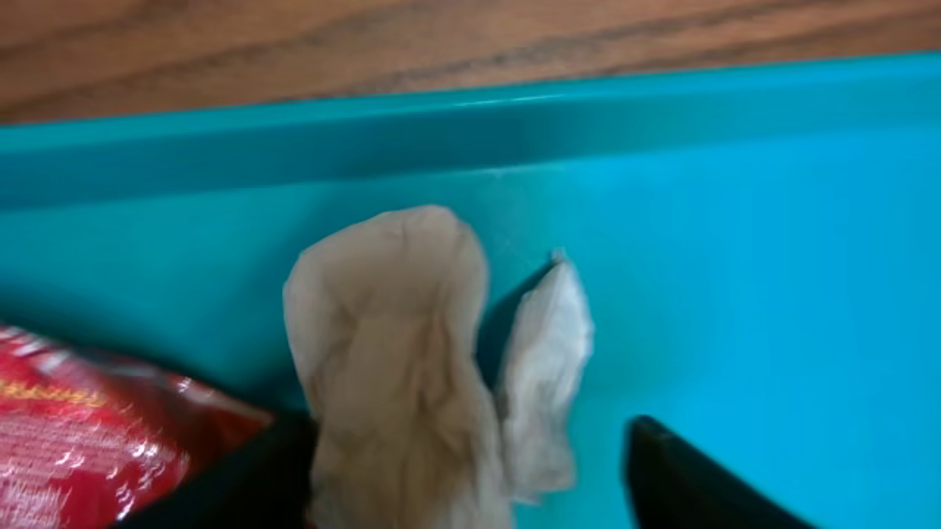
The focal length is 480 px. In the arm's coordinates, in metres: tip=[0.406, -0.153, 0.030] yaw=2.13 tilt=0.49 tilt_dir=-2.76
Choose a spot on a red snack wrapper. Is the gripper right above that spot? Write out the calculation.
Red snack wrapper: pixel (115, 426)
Going straight down, the gripper lands at: (467, 434)
Offset right in the image ~ -0.076 m
Offset up in the image ~ -0.003 m
Image right, in the arm's axes = (cos(yaw), sin(yaw)) = (cos(2.13), sin(2.13)) = (-0.531, 0.848)
Image up, in the arm's axes = (-sin(yaw), cos(yaw)) = (-0.848, -0.531)
Move = offset right * image right + offset up * image up = -0.076 * (-0.531, 0.848) + (-0.003) * (-0.848, -0.531) = (0.043, -0.063) m
Goal = tip + move = (0.406, -0.153) + (0.043, -0.063) = (0.449, -0.216) m
Distance to move = sqrt(0.043**2 + (-0.063)**2) = 0.076 m
Lined up (within 0.02 m)? 0.076 >= 0.02, so no
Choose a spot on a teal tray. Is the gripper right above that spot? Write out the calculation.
Teal tray: pixel (730, 188)
Going straight down, the gripper lands at: (467, 434)
Offset right in the image ~ 0.077 m
Offset up in the image ~ 0.058 m
Image right, in the arm's axes = (cos(yaw), sin(yaw)) = (cos(2.13), sin(2.13)) = (-0.531, 0.848)
Image up, in the arm's axes = (-sin(yaw), cos(yaw)) = (-0.848, -0.531)
Move = offset right * image right + offset up * image up = 0.077 * (-0.531, 0.848) + 0.058 * (-0.848, -0.531) = (-0.090, 0.034) m
Goal = tip + move = (0.406, -0.153) + (-0.090, 0.034) = (0.316, -0.119) m
Distance to move = sqrt((-0.090)**2 + 0.034**2) = 0.096 m
Lined up (within 0.02 m)? 0.096 >= 0.02, so no
